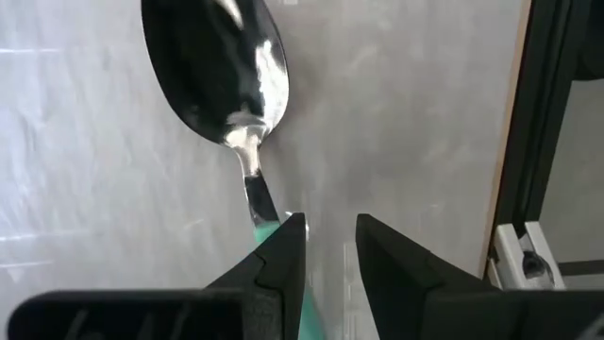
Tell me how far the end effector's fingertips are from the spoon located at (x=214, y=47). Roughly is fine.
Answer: 7 cm
